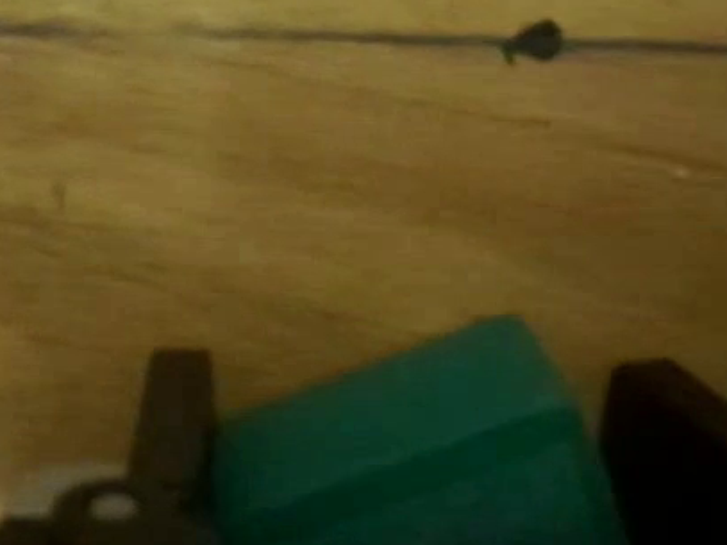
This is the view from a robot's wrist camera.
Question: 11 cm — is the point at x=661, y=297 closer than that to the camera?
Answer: No.

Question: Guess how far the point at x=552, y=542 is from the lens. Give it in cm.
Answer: 14.5 cm.

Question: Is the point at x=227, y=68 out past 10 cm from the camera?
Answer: Yes.

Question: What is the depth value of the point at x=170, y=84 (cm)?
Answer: 17.5 cm.

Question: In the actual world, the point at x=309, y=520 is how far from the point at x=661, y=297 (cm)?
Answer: 6.8 cm.

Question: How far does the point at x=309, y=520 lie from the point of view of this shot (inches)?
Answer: 5.7 in.

